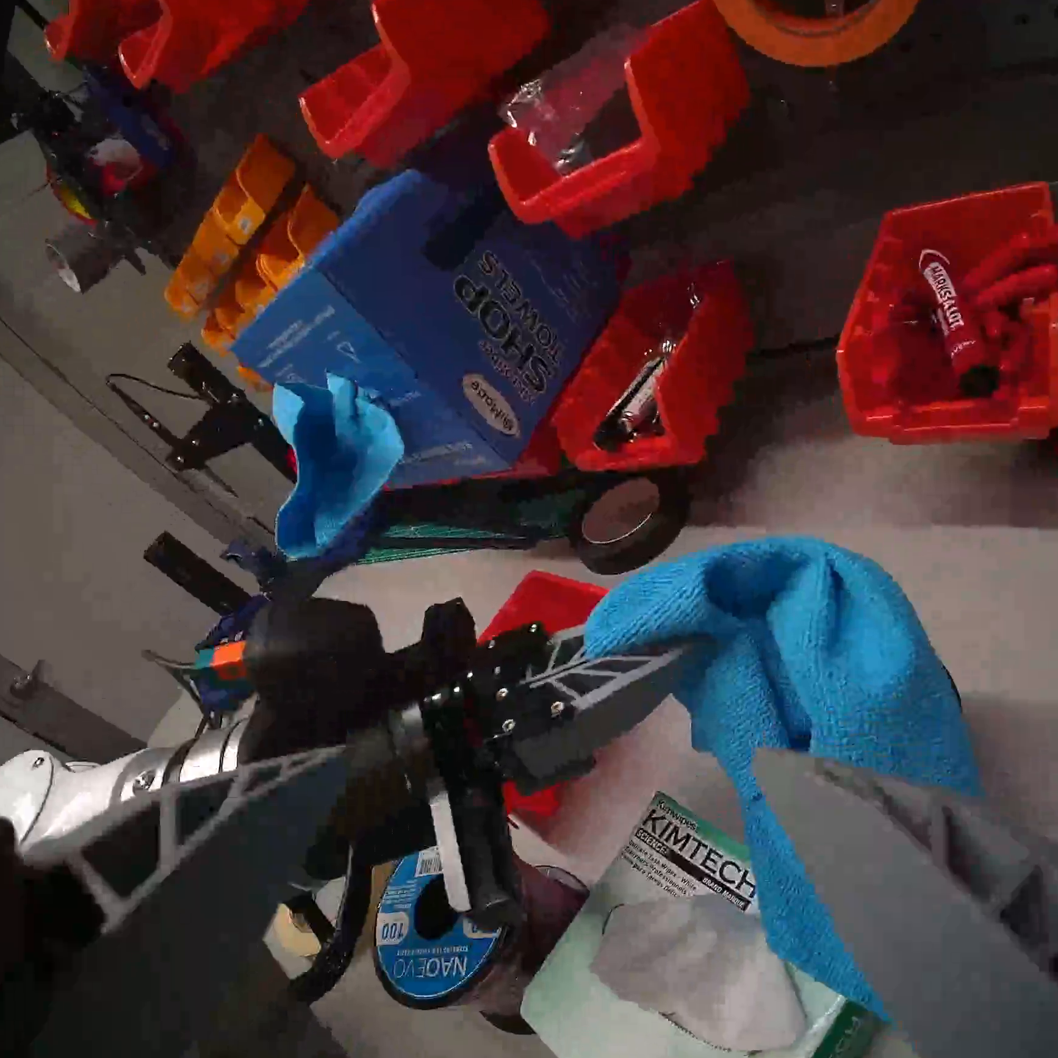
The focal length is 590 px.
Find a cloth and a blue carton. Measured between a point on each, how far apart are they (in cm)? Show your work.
Cloth: at (346, 443), depth: about 39.4 cm
Blue carton: at (465, 313), depth: about 38.1 cm
Difference in the image plane: about 11.7 cm
Depth difference = 39.4 - 38.1 = 1.3 cm
Distance = sqrt(difference in the image plane^2 + depth difference^2) = sqrt(11.7^2 + 1.3^2) = 11.8 cm
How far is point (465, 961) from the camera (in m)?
0.272
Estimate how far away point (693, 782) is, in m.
0.360
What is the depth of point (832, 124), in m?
0.329
